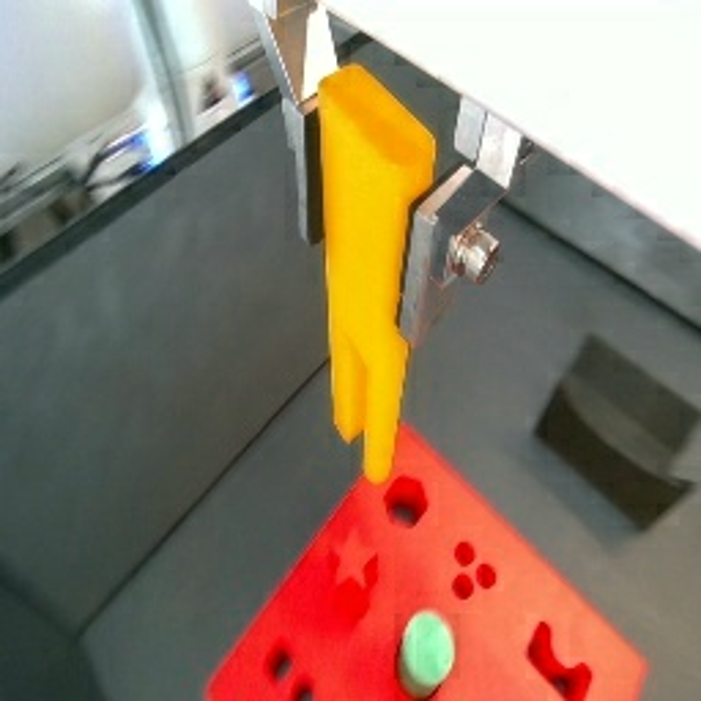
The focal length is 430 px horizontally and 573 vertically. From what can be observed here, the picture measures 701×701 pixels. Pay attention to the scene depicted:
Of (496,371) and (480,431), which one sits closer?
(480,431)

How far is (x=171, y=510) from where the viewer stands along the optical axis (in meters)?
0.412

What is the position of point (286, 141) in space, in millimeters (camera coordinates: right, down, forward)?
(-61, -174, 467)

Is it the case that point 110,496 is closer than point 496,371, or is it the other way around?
point 110,496

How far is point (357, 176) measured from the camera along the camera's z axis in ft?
0.394

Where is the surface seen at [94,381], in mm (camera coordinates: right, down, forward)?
(-218, 19, 375)

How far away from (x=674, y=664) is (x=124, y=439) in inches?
19.38

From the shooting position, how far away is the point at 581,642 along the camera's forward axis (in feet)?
1.037

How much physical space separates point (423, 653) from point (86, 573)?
0.297 meters

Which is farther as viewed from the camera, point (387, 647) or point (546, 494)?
point (546, 494)

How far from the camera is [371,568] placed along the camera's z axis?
315mm

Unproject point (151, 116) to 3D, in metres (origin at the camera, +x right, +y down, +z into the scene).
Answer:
(-0.265, -0.248, 0.593)

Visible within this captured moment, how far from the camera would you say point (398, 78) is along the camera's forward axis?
1.786 feet

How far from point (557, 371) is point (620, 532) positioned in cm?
14.3

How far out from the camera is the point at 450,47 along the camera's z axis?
0.274 ft

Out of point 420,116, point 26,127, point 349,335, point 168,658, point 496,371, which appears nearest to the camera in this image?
point 349,335

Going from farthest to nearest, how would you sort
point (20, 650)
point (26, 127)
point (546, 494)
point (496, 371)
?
point (26, 127)
point (496, 371)
point (546, 494)
point (20, 650)

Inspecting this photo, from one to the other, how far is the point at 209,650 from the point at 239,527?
0.274 feet

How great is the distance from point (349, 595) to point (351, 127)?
26.0 centimetres

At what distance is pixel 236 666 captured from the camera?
12.49 inches

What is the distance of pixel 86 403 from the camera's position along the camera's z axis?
0.372 meters

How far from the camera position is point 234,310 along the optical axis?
1.446 feet

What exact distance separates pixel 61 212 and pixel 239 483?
20.83 inches
